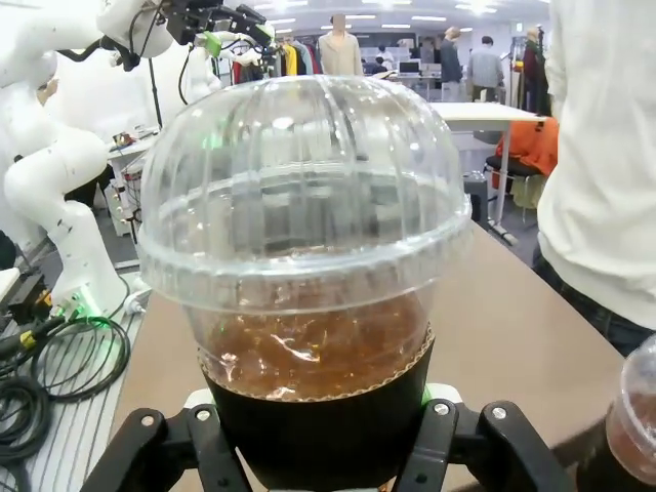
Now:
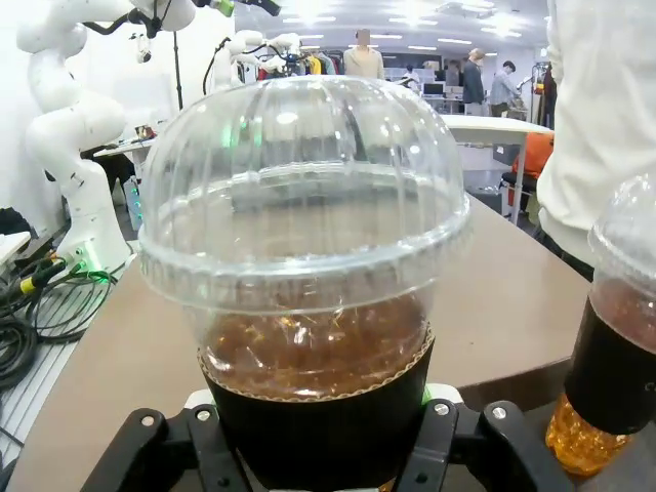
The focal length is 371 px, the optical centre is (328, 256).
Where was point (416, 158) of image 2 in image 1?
moved
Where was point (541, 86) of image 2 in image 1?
[520, 64]
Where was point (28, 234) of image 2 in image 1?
[16, 269]
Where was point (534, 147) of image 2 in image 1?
[518, 131]
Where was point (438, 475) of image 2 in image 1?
on the gripper
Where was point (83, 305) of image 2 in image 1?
[88, 355]
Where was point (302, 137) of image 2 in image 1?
moved
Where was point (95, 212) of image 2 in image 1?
[87, 256]
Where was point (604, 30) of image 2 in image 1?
[616, 62]
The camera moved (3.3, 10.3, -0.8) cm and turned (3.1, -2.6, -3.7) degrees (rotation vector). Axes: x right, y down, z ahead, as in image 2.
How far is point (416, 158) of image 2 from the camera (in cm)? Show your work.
In image 1: it moved, so can't triangulate
Depth by eye ≈ 8.3 cm
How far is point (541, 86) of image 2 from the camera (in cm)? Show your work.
In image 1: (520, 64)
Lens distortion: too large to triangulate
Depth by eye ≈ 396.6 cm
